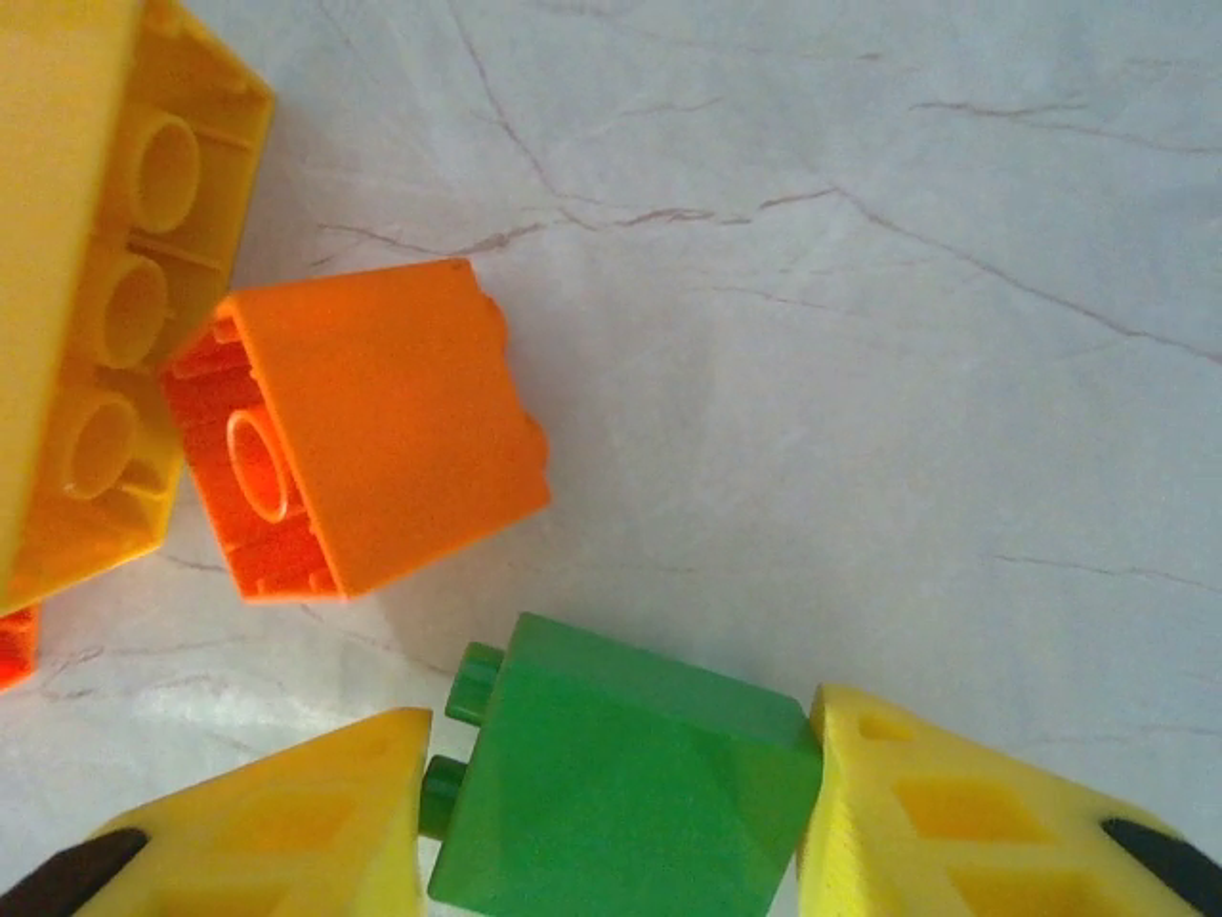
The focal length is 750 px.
Q1. what is distance of the orange lego at pixel (363,440) to the camera
Give it in centimetres. Just the number.
A1. 7.6

Q2. Would you mind estimating how wide the orange lego at pixel (363,440) is, in centimetres? Just the number.
A2. 4.0

Q3. If I'm looking through this camera, how far away is the green brick, in centimetres? Just the number.
A3. 8.0

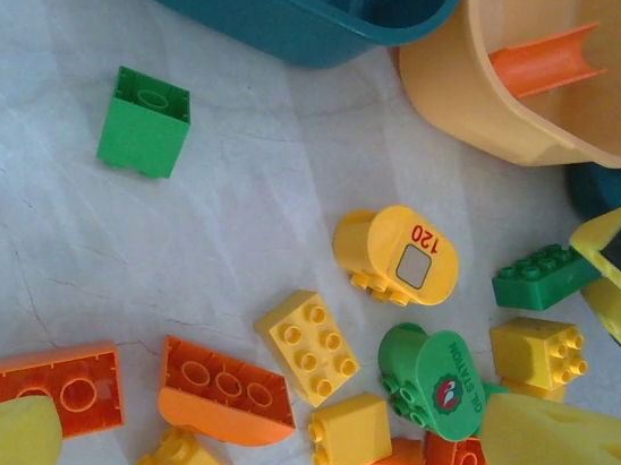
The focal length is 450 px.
Q4. what is distance of the dark teal tub at pixel (312,23) to the camera
Give it in centimetres. Just the number.
A4. 17.7

Q5. Would you mind estimating how wide the yellow lego brick at pixel (302,335) is, in centimetres? Just the number.
A5. 3.3

Q6. If I'm looking through this camera, how far away is the yellow lego brick at pixel (302,335), in centimetres? Just the number.
A6. 21.0

